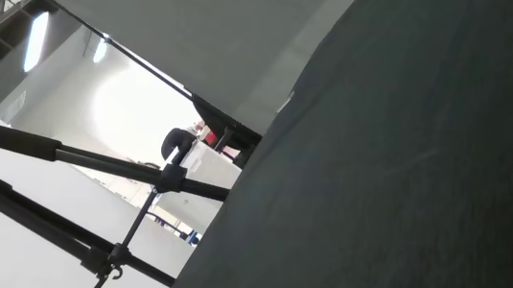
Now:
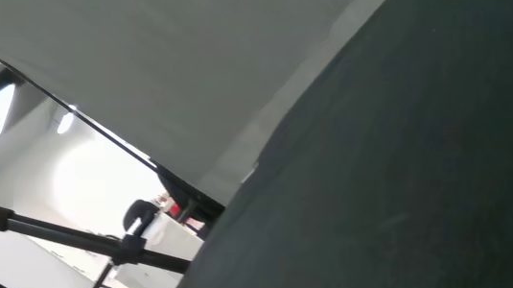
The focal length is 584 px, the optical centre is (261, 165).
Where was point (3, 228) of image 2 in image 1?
[52, 158]
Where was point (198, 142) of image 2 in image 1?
[233, 70]
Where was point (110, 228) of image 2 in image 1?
[148, 156]
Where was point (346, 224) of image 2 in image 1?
[380, 157]
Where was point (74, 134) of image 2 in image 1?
[109, 63]
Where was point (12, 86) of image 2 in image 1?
[46, 14]
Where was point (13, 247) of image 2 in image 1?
[61, 175]
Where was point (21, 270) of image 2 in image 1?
[67, 196]
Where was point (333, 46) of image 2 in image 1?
out of view
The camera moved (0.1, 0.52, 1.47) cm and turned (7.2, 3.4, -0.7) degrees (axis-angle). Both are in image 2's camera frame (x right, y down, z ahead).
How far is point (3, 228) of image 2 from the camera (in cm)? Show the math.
Match in image 1: (52, 158)
Lens distortion: small
Corrected for the turn = (52, 158) rotated by (-7.2, -3.4, 0.7) degrees = (10, 230)
Disparity in x = 10 - 3 = 7 px, too small to triangulate
Estimated depth ~ 76.2 cm
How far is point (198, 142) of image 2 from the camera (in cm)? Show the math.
Match in image 1: (233, 70)
Lens distortion: small
Corrected for the turn = (233, 70) rotated by (-7.2, -3.4, 0.7) degrees = (199, 143)
Disparity in x = 199 - 198 = 1 px, too small to triangulate
Estimated depth ~ 217.4 cm
